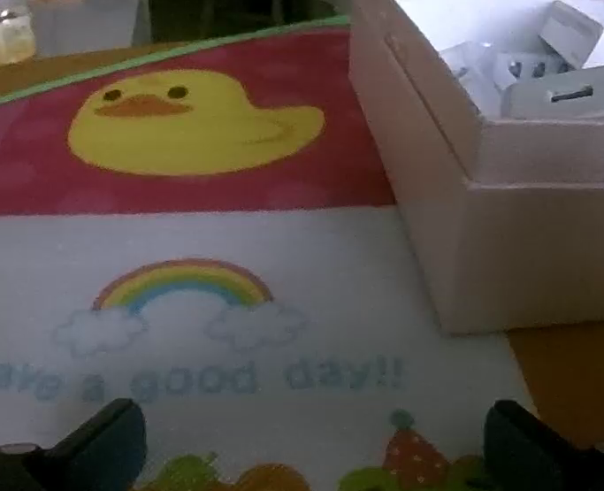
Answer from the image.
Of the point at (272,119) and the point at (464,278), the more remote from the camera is the point at (272,119).
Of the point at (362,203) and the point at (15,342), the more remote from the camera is the point at (362,203).
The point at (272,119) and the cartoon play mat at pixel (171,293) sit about 129mm from each other.
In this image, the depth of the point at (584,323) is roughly 192mm.
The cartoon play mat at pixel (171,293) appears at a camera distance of 206mm.
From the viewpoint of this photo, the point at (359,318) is 196mm away.
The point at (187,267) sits 216mm from the camera.
